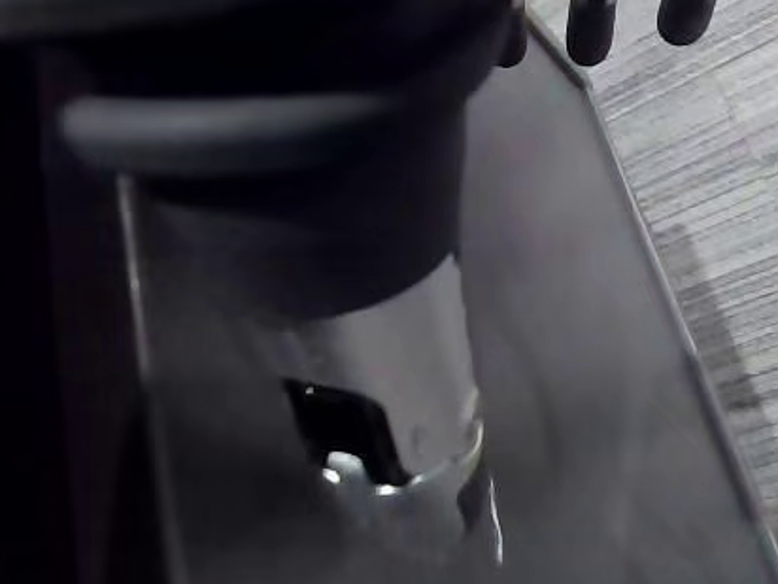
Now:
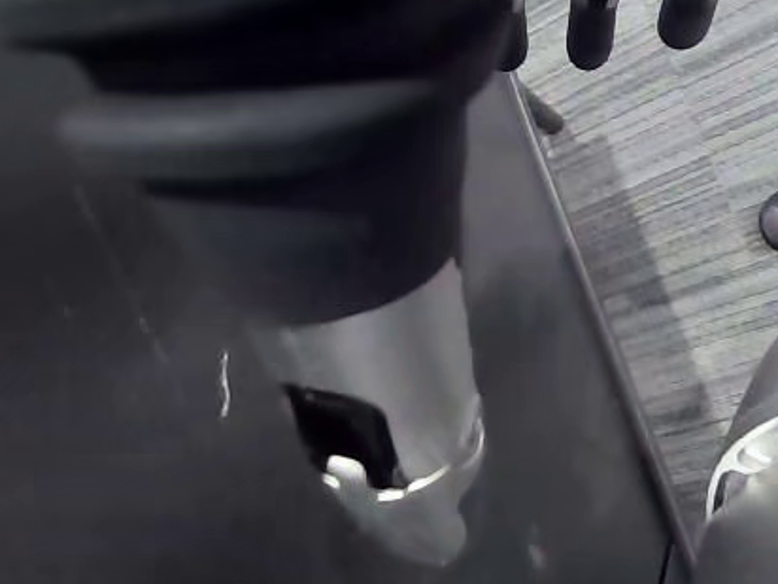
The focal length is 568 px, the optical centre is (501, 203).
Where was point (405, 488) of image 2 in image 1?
on the gripper
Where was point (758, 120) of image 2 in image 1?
out of view
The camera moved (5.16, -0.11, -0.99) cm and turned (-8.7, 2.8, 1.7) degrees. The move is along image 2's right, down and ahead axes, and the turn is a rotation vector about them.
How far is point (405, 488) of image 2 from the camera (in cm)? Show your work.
Same point in image 1: it moves with the camera, so can't triangulate
Depth by eye ≈ 7.7 cm
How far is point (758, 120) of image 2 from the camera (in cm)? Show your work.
Same point in image 1: out of view, so can't triangulate
Depth by eye ≈ 56.4 cm
